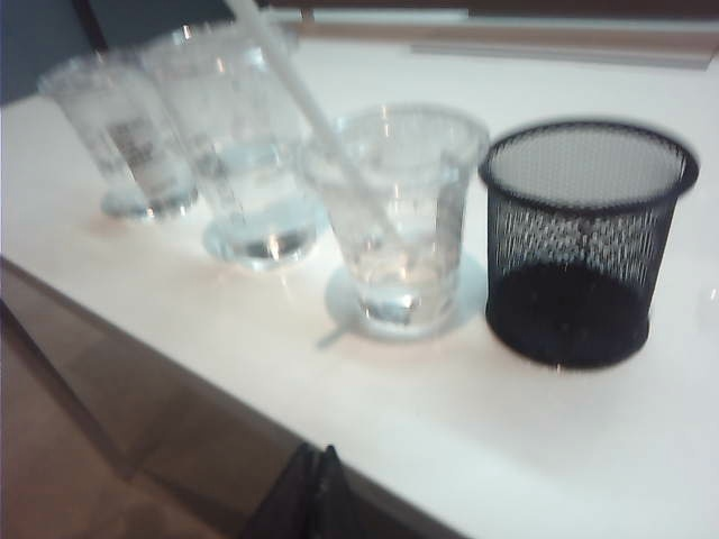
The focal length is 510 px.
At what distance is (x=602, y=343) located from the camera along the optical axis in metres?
0.25

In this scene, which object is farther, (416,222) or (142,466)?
(142,466)

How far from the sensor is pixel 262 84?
0.937 ft

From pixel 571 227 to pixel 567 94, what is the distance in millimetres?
382

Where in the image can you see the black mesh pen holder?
(584, 241)

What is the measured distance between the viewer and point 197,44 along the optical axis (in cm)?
31.1

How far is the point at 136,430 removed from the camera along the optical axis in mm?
1200

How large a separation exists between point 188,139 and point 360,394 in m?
0.18

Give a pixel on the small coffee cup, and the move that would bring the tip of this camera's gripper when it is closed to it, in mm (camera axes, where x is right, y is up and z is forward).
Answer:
(399, 212), offset (24, 62, 134)

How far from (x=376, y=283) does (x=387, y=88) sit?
42.8cm

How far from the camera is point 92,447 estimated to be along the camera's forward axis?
118.6cm

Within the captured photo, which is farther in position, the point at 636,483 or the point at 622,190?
the point at 622,190

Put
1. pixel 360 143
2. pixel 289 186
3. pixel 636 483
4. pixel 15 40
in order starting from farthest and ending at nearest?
pixel 15 40
pixel 289 186
pixel 360 143
pixel 636 483

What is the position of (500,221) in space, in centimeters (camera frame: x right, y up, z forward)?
(6.2, 2.1, 23.6)

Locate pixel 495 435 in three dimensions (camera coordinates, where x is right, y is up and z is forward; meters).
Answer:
(0.059, -0.076, 0.233)

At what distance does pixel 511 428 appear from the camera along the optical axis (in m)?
0.23

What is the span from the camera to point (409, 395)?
0.843 ft

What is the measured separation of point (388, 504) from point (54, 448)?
127.1cm

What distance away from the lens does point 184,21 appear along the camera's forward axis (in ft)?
8.39
